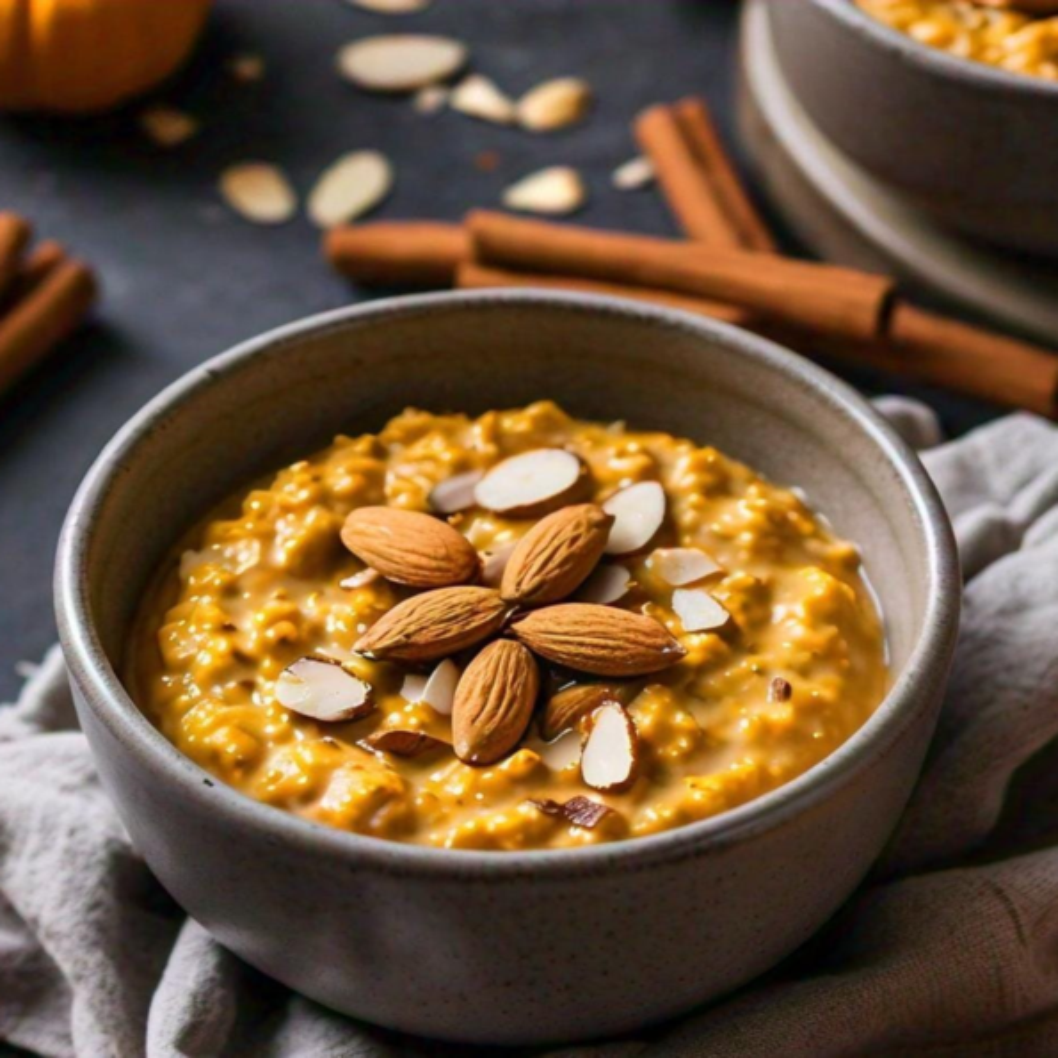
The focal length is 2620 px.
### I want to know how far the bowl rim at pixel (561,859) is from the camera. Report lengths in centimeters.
Its depth is about 31.0 centimeters.

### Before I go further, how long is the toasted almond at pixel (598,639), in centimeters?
2.3 centimeters.

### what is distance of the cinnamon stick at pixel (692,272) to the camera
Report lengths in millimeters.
Somewhere near 491 millimeters.

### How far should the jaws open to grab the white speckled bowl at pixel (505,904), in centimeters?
roughly 11.2 centimeters

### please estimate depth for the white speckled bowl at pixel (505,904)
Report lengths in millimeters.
Estimated at 312 millimeters.

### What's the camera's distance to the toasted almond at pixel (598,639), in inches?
I'd estimate 13.6 inches.

